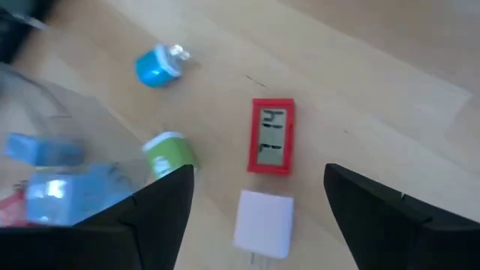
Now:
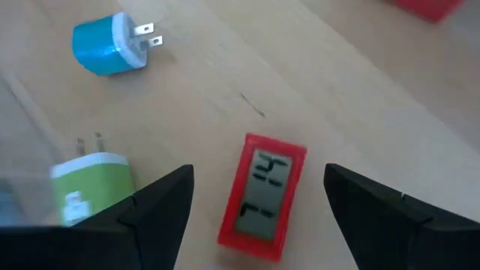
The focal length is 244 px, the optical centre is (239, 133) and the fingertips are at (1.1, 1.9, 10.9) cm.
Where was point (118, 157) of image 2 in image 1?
[178, 133]
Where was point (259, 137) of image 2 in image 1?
[261, 100]
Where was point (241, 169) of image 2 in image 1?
[254, 123]
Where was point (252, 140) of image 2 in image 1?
[257, 103]
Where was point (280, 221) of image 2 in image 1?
[286, 150]
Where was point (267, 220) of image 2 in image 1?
[277, 150]
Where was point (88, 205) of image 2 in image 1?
[167, 162]
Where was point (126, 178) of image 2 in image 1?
[185, 145]
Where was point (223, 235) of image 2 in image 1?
[250, 166]
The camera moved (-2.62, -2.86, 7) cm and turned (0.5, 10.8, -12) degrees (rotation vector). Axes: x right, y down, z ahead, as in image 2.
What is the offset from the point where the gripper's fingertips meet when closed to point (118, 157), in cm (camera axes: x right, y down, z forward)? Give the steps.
Same point in image 1: (178, 133)
Lens distortion: small
Corrected for the turn = (178, 133) rotated by (-0.5, -10.8, 12) degrees = (128, 117)
Shift in y = 117 - 157 = -40 px
Pixels from centre = 117 - 133 = -16 px
Depth = (focal length * move down - pixels from centre * move ahead) / shift = (244 * (-2.86) - (-16) * 7) / (-40) = (-697.84 - (-112)) / (-40) = -585.84 / (-40) = 14.6 cm
Right of the camera = (x - centre x) * depth / focal length = (118 - 239) * 14.6 / 244 = -7.2 cm
Down from the camera = (y - centre y) * depth / focal length = (157 - 133) * 14.6 / 244 = 1.4 cm
Offset = (right, down, depth) - fingertips = (-7.2, 1.4, 14.6) - (1.1, 1.9, 10.9) = (-8.3, -0.5, 3.7) cm
Between the fingers? no
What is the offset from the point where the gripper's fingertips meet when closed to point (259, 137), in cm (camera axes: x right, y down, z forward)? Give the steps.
Same point in image 1: (261, 100)
Lens distortion: small
Corrected for the turn = (261, 100) rotated by (-0.5, -10.8, 12) degrees = (221, 103)
Shift in x = 221 - 259 = -38 px
Pixels from centre = 221 - 239 = -18 px
Depth = (focal length * move right - pixels from centre * move ahead) / shift = (244 * (-2.62) - (-18) * 7) / (-38) = (-639.28 - (-126)) / (-38) = -513.28 / (-38) = 13.5 cm
Right of the camera = (x - centre x) * depth / focal length = (259 - 239) * 13.5 / 244 = 1.1 cm
Down from the camera = (y - centre y) * depth / focal length = (137 - 133) * 13.5 / 244 = 0.2 cm
Offset = (right, down, depth) - fingertips = (1.1, 0.2, 13.5) - (1.1, 1.9, 10.9) = (0.0, -1.7, 2.6) cm
Between the fingers? no
